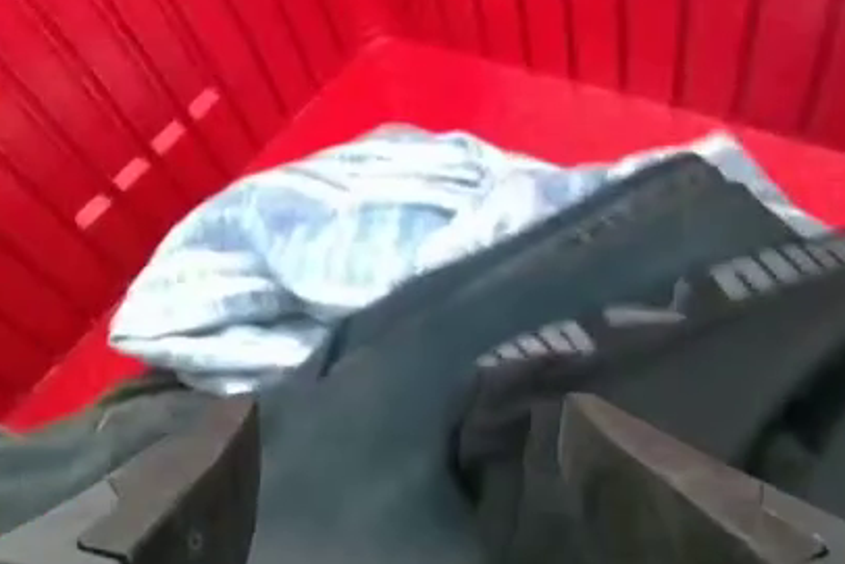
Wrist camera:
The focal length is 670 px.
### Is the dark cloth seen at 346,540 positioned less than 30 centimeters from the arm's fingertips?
yes

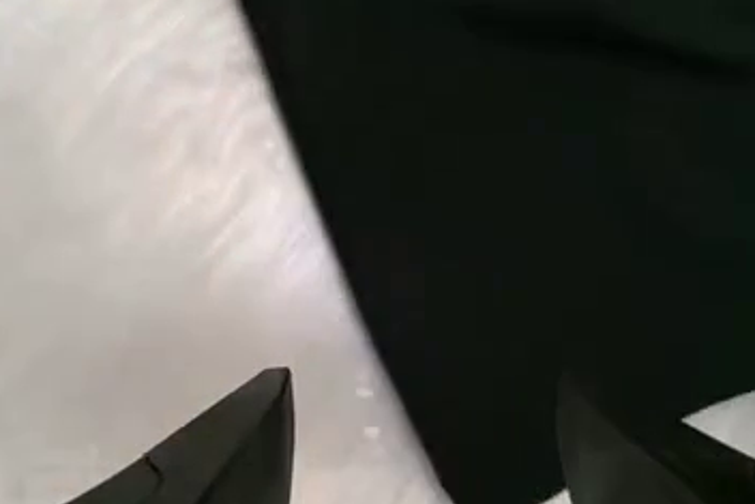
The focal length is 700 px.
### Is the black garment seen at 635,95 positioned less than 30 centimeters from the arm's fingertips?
yes

